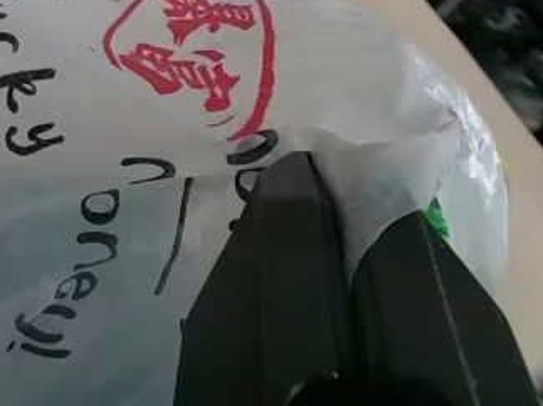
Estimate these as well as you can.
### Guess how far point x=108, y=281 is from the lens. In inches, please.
3.9 in

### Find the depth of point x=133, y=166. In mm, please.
108 mm

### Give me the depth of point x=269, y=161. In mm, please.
96 mm

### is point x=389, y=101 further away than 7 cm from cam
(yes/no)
yes

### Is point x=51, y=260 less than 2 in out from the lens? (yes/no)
no

